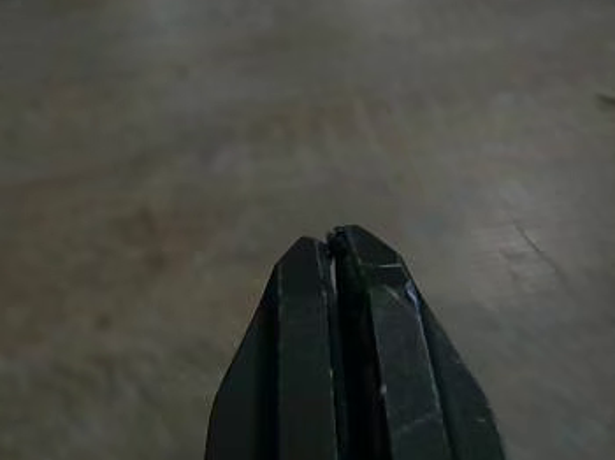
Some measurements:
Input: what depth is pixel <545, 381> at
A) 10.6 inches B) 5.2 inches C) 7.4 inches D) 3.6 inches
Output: C) 7.4 inches
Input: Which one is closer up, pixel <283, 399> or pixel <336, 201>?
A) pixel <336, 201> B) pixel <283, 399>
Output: B) pixel <283, 399>
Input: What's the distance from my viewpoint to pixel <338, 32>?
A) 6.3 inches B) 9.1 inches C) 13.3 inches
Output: C) 13.3 inches
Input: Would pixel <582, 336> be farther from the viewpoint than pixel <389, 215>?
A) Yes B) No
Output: B) No
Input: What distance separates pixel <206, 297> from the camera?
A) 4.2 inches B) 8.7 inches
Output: B) 8.7 inches
